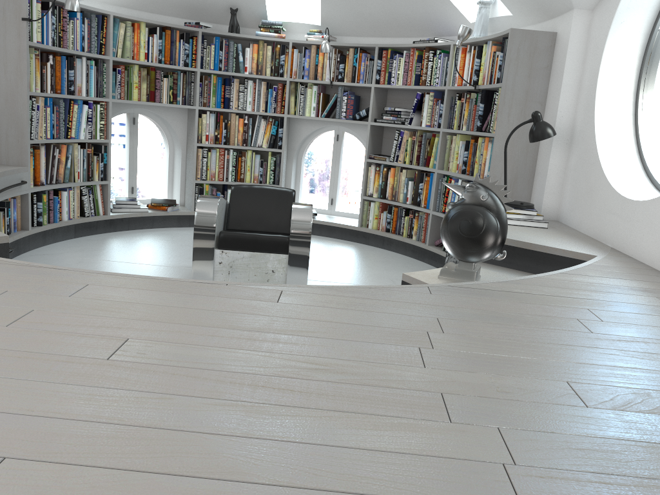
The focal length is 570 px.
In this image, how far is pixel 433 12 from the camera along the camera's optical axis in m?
5.38

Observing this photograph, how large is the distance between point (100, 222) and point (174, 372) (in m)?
4.58

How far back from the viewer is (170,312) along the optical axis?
5.47ft

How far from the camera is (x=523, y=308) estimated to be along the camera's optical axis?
2.01m

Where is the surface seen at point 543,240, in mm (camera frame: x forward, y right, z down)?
(3375, 1262, 57)

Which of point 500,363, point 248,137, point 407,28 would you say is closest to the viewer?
point 500,363

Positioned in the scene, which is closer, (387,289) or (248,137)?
(387,289)

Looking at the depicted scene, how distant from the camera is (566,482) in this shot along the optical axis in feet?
3.33

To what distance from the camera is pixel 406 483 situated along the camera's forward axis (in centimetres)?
97

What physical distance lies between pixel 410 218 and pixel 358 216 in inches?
40.0

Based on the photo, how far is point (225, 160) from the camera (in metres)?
6.18

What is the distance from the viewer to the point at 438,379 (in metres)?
1.38

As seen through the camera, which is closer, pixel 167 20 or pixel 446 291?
pixel 446 291

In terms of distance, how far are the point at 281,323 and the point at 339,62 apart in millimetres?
4784

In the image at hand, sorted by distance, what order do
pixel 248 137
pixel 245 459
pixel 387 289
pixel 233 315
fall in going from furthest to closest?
pixel 248 137
pixel 387 289
pixel 233 315
pixel 245 459

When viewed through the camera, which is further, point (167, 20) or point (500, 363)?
point (167, 20)

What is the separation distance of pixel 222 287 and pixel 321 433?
93cm

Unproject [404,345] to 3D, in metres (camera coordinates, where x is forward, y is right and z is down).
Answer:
(1.58, 0.21, 0.32)

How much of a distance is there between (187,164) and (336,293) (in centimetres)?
465

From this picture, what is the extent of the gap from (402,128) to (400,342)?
467cm

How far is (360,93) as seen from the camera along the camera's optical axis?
6.22 meters

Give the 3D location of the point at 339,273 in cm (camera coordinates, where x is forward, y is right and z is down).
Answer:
(486, 8, 37)

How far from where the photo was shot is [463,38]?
4629 mm
